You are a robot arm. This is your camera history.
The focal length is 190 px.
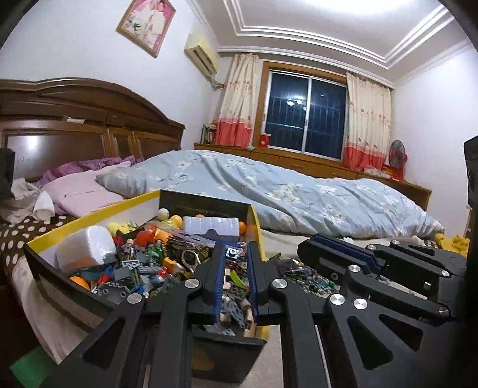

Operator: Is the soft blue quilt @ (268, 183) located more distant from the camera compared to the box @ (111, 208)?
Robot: yes
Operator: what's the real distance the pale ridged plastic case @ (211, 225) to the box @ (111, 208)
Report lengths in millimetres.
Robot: 231
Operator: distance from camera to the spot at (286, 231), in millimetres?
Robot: 630
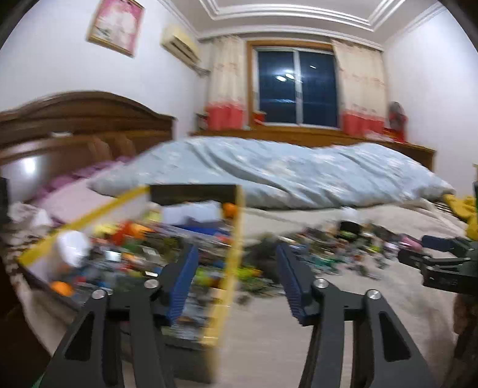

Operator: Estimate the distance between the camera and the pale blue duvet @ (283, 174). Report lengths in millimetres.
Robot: 697
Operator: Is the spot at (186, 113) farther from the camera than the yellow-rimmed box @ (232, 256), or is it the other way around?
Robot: spot at (186, 113)
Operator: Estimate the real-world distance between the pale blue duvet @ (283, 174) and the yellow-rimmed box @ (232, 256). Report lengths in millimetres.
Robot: 540
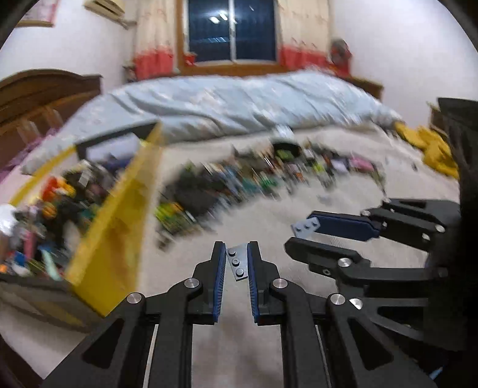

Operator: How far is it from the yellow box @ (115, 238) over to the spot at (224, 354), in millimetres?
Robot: 133
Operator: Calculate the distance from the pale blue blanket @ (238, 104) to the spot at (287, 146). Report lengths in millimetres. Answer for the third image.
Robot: 309
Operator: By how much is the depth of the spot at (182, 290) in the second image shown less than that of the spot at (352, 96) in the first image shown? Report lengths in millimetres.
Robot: 2205
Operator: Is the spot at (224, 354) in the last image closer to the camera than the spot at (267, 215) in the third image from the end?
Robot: yes
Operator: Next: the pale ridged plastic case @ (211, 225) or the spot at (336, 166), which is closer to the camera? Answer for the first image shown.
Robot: pale ridged plastic case @ (211, 225)
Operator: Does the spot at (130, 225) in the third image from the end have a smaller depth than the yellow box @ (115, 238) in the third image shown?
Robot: no
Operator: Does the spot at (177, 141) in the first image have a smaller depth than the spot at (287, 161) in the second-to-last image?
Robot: no
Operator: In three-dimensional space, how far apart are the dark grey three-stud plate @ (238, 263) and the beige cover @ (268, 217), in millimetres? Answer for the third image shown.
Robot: 141
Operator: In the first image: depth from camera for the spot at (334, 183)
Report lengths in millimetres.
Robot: 912
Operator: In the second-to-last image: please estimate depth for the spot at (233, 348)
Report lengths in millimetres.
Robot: 161
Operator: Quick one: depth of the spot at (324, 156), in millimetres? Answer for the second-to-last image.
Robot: 749
